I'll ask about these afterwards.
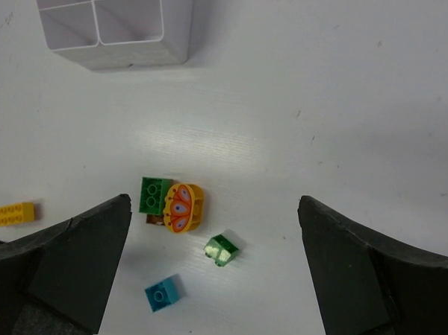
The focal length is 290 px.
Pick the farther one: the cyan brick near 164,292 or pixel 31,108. Pixel 31,108
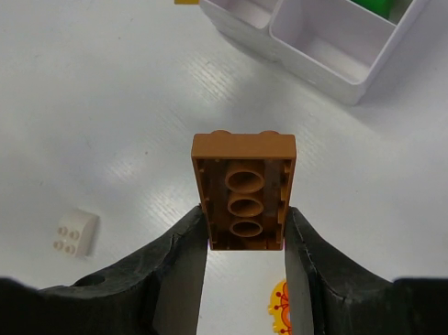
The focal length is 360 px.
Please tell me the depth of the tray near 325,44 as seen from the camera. Around 36.1 cm
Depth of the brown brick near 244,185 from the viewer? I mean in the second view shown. Around 12.3 cm
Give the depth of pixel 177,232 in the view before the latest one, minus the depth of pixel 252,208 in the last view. 22.9 cm
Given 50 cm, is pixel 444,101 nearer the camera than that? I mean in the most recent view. Yes
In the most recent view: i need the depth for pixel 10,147 Around 47.3 cm
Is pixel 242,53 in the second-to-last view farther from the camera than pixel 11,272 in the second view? No
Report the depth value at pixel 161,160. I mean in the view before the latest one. Around 41.5 cm
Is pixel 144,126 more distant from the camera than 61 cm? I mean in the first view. No
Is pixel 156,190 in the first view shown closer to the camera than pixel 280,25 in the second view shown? No
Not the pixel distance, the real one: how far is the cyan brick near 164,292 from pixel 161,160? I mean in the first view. Around 17.5 cm
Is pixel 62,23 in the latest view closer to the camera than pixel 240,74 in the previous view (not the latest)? No
